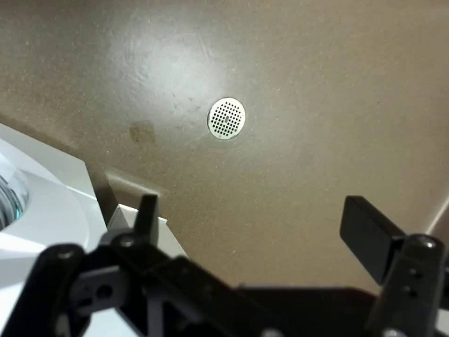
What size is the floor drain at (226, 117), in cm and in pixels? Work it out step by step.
True size ≈ 13.7 cm
Endpoints: (216, 137), (236, 99)
Apparent size = √((236 - 216)² + (137 - 99)²) = 43 px
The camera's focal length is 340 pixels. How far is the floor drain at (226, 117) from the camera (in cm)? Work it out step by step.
Distance = focal length · true size / apparent size = 340 · 13.7 / 43 = 108.3 cm
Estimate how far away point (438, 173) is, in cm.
157.3
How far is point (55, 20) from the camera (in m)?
0.862
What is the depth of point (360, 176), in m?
1.406
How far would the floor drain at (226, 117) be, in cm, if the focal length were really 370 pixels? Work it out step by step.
Distance = focal length · true size / apparent size = 370 · 13.7 / 43 = 117.9 cm
